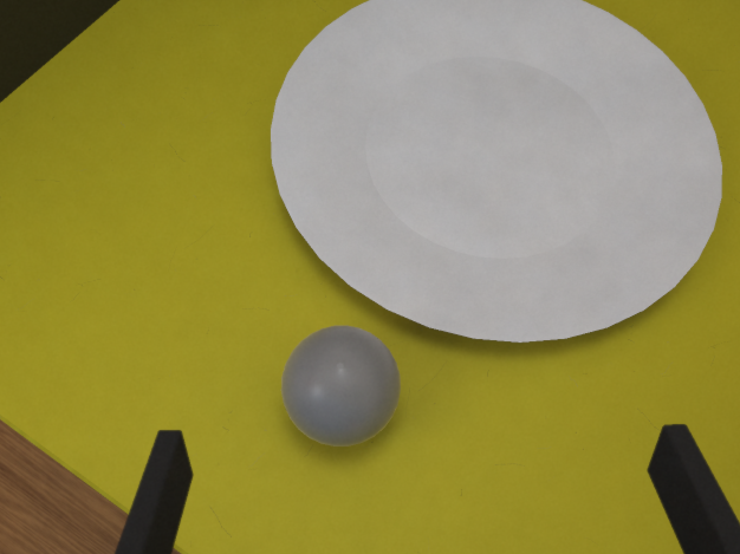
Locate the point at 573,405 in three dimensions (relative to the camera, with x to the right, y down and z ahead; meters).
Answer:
(0.106, 0.067, 0.330)

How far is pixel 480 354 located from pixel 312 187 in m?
0.14

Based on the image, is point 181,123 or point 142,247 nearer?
point 142,247

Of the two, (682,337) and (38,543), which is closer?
(682,337)

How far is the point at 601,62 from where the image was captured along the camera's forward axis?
0.42m

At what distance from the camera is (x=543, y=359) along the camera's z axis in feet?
1.12

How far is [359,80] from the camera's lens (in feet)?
1.36

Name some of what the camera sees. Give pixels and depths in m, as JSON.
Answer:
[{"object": "plate", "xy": [497, 163], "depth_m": 0.393}, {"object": "ball", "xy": [341, 385], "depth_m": 0.275}]

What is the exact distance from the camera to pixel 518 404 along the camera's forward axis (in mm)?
330

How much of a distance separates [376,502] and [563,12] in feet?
1.12

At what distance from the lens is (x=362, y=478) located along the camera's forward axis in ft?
1.02

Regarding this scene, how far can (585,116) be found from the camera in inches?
16.19

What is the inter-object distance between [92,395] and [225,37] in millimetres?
257

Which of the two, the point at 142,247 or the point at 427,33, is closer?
the point at 142,247

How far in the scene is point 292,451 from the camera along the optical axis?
12.46 inches

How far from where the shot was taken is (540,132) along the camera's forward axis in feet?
1.33

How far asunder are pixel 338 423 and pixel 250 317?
9.7cm

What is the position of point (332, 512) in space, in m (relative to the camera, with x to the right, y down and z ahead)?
(-0.018, 0.113, 0.304)
